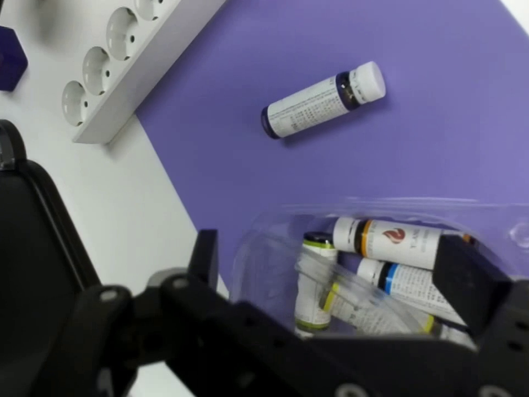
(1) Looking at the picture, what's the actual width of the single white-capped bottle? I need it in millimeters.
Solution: Close to 24 mm.
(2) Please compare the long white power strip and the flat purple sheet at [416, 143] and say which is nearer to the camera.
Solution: It looks like the flat purple sheet is nearer.
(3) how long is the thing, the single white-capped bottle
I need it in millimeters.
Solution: I'd guess 80 mm.
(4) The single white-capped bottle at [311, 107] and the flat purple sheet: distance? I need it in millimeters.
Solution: My estimate is 67 mm.
